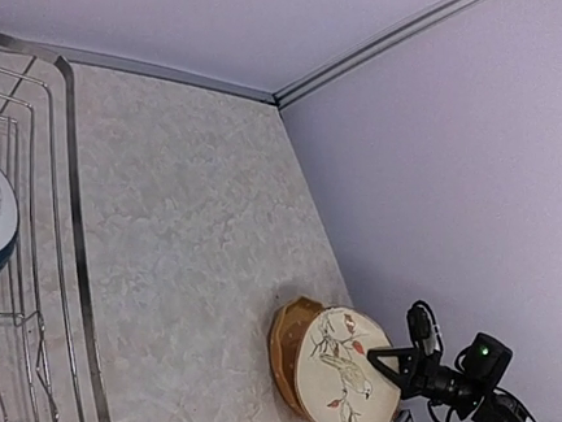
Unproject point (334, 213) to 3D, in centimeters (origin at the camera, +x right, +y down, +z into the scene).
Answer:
(11.3, 0.5, 97.2)

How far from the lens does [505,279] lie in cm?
79.0

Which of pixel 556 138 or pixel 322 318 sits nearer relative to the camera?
pixel 322 318

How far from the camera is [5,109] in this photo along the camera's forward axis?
1.357 feet

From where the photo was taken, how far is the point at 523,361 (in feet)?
2.525

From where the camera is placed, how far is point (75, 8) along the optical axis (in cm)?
46.6

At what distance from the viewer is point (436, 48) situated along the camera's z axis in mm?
837

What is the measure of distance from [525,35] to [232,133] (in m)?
0.578

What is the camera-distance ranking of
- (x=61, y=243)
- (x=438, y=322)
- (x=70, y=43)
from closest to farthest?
(x=61, y=243) < (x=70, y=43) < (x=438, y=322)

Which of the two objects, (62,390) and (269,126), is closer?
(62,390)

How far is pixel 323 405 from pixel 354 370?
0.270 feet

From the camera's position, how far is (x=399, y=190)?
896 mm

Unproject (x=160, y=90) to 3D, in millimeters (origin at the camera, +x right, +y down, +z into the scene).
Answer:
(-174, -178, 640)

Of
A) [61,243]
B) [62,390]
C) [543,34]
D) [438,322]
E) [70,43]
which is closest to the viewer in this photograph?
[62,390]

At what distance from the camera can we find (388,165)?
0.904m

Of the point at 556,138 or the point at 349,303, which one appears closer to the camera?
the point at 556,138

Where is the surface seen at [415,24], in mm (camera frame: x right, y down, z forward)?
(267, -372, 835)

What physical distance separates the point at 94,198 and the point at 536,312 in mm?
769

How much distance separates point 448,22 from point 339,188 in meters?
0.415

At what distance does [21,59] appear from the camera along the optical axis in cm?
45.0

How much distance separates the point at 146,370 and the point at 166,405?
0.144 feet

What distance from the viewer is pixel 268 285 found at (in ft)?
2.202

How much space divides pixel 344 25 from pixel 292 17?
0.132 m
